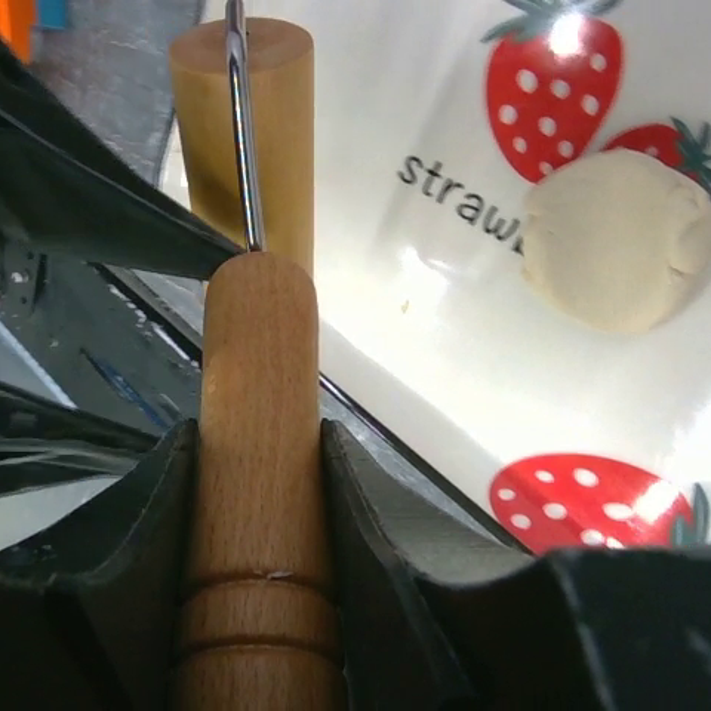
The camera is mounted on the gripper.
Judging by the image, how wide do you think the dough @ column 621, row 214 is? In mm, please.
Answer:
The dough @ column 621, row 214: about 59mm.
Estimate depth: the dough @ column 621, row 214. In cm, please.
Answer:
It's 20cm away.
